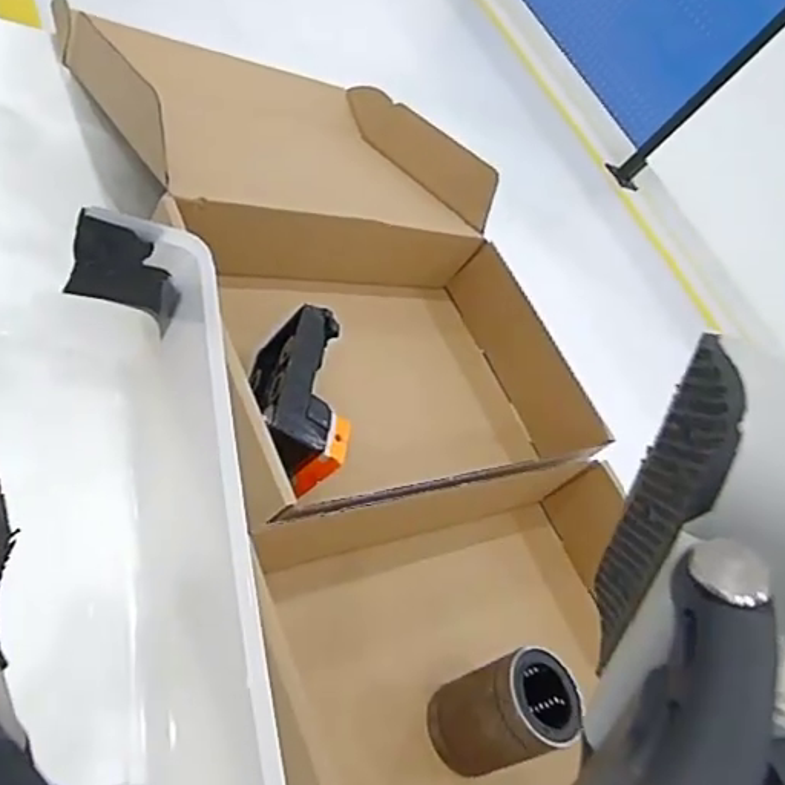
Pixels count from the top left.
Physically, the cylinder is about 83mm in length.
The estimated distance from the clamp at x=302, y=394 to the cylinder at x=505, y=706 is 193mm.
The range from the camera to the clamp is 416mm.
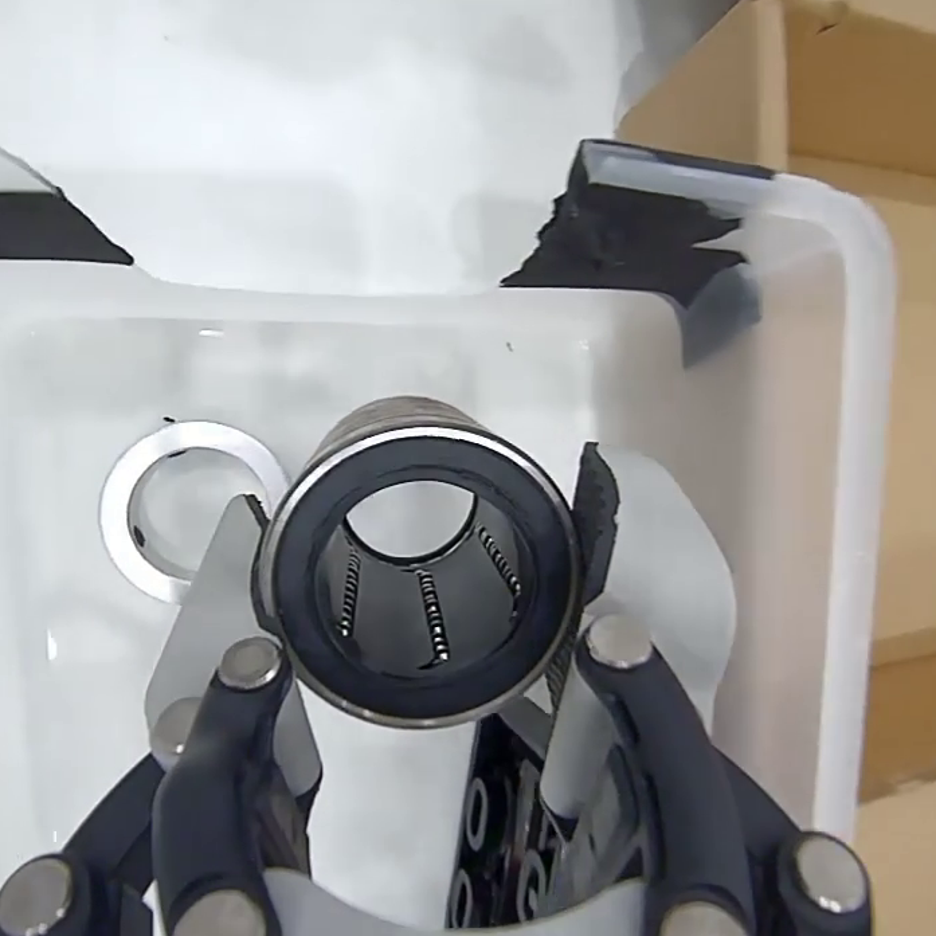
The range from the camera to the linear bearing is 108mm.
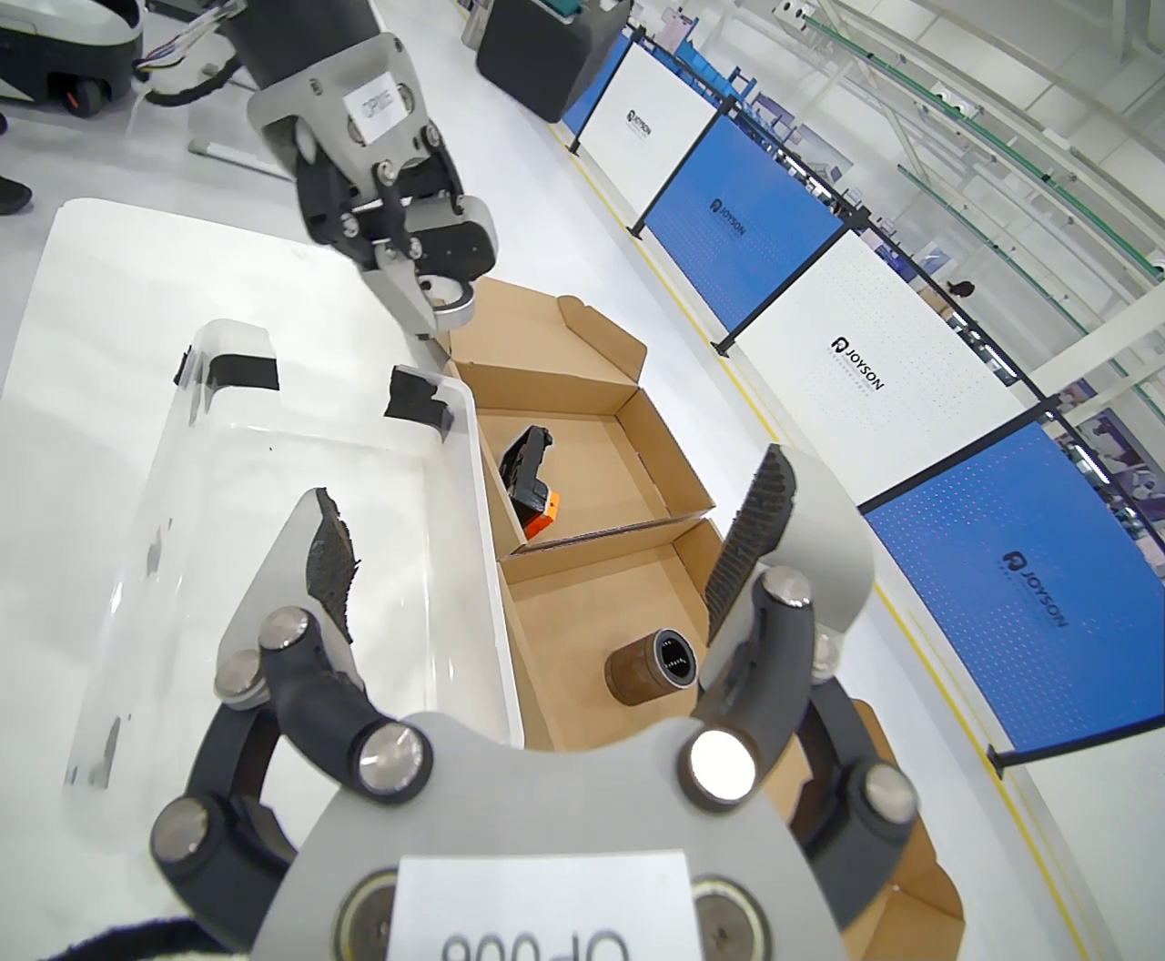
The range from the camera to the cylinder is 365mm.
